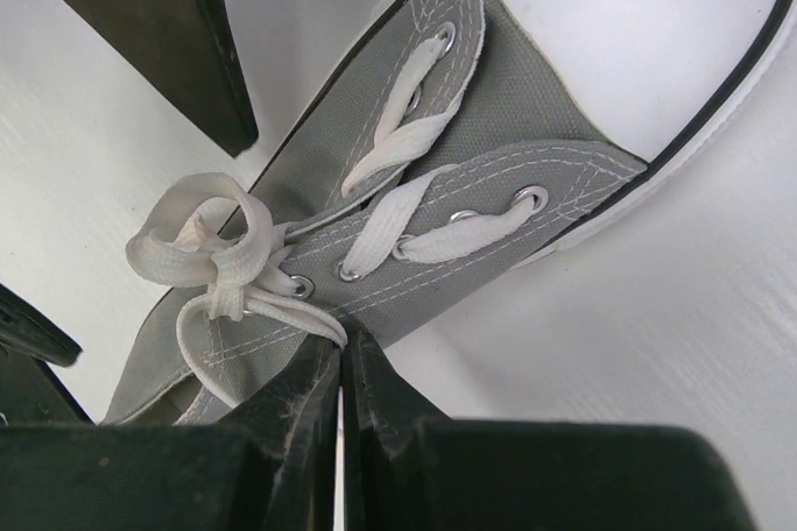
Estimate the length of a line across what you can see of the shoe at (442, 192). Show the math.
Physical span ~ 8.1 cm
Opposite edges: (360, 41), (490, 279)
Apparent span = sqrt((490 - 360)**2 + (279 - 41)**2) = 271 px
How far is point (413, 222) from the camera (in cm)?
13.4
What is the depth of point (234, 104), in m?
0.15
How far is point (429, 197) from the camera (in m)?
0.13
